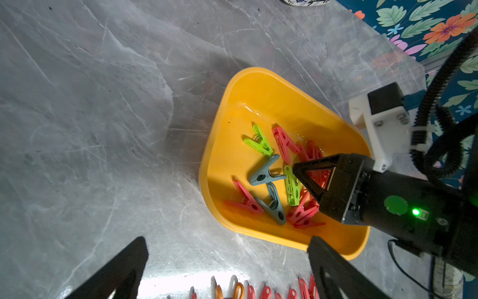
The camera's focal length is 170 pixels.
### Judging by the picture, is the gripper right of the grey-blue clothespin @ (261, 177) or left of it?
left

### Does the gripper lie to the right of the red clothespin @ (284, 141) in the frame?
nope

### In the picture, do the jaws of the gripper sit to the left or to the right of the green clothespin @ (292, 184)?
left

